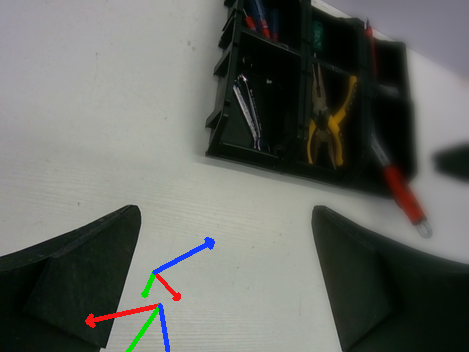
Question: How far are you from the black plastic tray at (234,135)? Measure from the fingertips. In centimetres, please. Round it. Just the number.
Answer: 30

